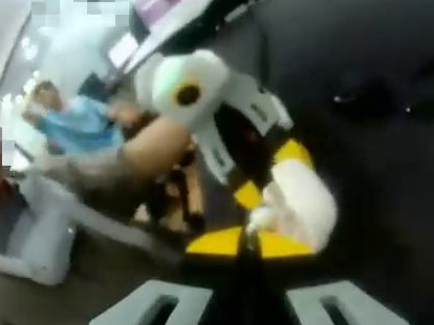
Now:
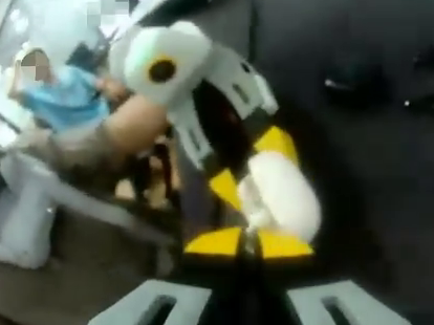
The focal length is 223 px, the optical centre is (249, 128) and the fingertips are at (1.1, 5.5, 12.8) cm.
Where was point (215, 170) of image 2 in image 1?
[239, 183]
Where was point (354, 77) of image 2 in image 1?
[360, 90]
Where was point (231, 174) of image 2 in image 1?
[254, 185]
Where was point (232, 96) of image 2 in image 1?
[251, 116]
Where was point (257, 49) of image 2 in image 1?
[269, 72]
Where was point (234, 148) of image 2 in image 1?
[255, 162]
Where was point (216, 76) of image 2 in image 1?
[235, 98]
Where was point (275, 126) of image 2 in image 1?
[291, 139]
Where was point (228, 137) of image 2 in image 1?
[248, 153]
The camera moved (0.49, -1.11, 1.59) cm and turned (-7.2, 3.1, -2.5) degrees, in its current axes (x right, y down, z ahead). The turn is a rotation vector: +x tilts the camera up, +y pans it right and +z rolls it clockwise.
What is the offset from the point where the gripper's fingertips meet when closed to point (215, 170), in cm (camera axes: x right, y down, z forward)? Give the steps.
Same point in image 1: (239, 183)
Lens distortion: small
Corrected for the turn = (239, 183) rotated by (7.2, -3.1, 2.5) degrees = (225, 153)
Shift in y = 153 - 170 = -17 px
Pixels from centre = 153 - 128 = 25 px
Depth = (focal length × move down - pixels from centre × move ahead) / shift = (223 × (-1.11) - 25 × 1.59) / (-17) = (-247.53 - 39.75) / (-17) = -287.28 / (-17) = 16.9 cm
Right of the camera ≈ -2.7 cm
Down from the camera ≈ 3.3 cm
Offset = (right, down, depth) - fingertips = (-2.7, 3.3, 16.9) - (1.1, 5.5, 12.8) = (-3.8, -2.2, 4.1) cm
Between the fingers? no
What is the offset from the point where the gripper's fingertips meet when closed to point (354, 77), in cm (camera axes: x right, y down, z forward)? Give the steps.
Same point in image 1: (360, 90)
Lens distortion: too large to triangulate
Depth ≈ 16.9 cm
Right of the camera ≈ 8.8 cm
Down from the camera ≈ -4.3 cm
Offset = (right, down, depth) - fingertips = (8.8, -4.3, 16.9) - (1.1, 5.5, 12.8) = (7.7, -9.8, 4.1) cm
Between the fingers? no
